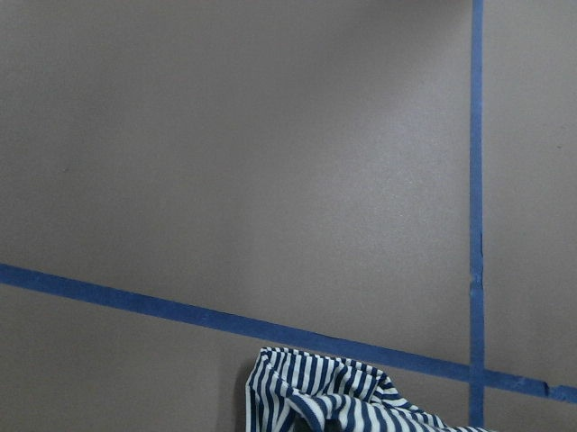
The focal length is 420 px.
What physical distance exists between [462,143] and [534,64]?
11.9cm

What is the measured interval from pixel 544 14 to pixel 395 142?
8.77 inches

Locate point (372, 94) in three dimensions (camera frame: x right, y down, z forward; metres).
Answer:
(0.062, -0.092, 0.312)

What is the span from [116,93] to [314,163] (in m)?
0.137

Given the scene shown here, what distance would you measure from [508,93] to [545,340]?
0.194m

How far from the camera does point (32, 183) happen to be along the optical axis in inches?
9.51

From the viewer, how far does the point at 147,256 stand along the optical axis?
0.787ft

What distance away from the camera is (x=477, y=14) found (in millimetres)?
363

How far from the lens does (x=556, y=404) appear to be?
0.852ft

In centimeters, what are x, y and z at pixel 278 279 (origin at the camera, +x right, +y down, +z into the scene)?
(-0.6, 3.7, 25.0)

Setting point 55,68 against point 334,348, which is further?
point 55,68

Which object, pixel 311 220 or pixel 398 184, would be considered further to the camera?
pixel 398 184

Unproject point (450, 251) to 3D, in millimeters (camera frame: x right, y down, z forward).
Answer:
(108, 22, 280)

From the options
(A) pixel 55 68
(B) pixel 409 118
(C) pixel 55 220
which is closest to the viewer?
(C) pixel 55 220

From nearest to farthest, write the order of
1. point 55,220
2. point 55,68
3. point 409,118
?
point 55,220, point 55,68, point 409,118

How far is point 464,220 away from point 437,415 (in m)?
0.128

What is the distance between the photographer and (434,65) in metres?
0.334

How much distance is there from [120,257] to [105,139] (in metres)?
0.077

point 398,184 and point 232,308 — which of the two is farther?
point 398,184

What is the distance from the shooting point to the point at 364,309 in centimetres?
25.5

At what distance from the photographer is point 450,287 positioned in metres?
0.272

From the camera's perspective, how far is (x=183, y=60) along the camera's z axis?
0.952 feet

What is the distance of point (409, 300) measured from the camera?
0.863 ft
